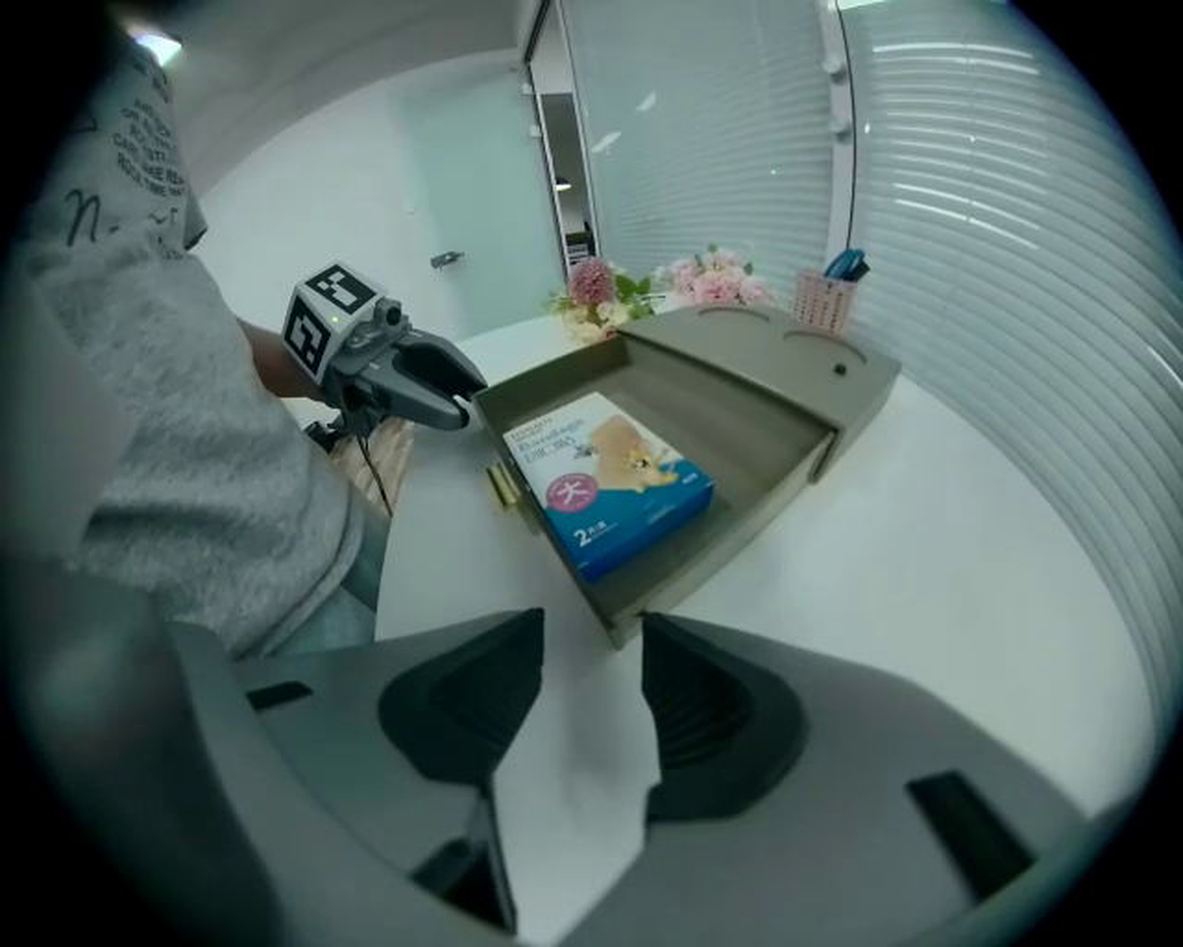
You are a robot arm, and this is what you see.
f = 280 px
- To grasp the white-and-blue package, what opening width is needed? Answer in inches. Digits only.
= 3.0
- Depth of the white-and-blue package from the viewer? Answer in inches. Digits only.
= 5.7
